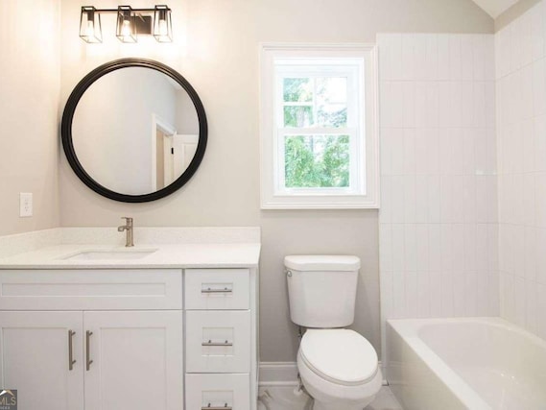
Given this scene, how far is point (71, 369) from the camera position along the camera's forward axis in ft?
4.14

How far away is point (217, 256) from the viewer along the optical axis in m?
1.43

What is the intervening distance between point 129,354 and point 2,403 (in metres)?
0.53

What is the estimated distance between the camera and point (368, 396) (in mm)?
1249

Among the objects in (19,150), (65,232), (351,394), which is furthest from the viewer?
(65,232)

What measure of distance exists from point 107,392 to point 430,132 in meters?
2.11

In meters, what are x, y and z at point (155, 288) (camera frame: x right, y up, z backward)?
(-0.49, -0.35, -1.29)

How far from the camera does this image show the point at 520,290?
1.77 meters

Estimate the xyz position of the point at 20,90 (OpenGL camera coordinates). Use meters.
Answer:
(-1.23, 0.56, -1.48)

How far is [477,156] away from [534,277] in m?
0.72

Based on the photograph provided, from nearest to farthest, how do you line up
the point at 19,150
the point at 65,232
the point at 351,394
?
1. the point at 351,394
2. the point at 19,150
3. the point at 65,232

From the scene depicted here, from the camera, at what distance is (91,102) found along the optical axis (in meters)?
1.78

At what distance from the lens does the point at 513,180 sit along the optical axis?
1.79 m

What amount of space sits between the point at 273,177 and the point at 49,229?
51.4 inches

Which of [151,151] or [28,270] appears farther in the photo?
[151,151]

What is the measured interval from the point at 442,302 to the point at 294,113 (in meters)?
1.48

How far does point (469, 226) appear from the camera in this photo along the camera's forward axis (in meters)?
1.90

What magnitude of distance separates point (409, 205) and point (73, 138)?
2014 millimetres

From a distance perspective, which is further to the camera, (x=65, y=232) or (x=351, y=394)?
(x=65, y=232)

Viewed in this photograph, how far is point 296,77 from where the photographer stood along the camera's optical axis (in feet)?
6.56

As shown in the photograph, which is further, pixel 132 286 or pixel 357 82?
pixel 357 82

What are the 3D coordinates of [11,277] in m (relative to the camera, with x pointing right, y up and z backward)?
(-1.10, -0.31, -1.27)

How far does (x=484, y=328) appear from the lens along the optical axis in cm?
183
